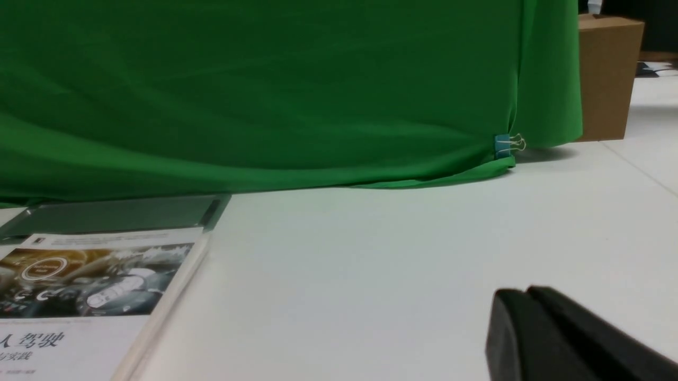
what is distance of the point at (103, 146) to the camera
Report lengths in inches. 26.0 inches
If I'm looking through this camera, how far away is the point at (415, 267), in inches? 17.8 inches
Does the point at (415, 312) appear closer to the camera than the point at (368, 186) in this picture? Yes
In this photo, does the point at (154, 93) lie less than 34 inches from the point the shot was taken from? Yes
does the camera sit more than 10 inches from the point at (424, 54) Yes
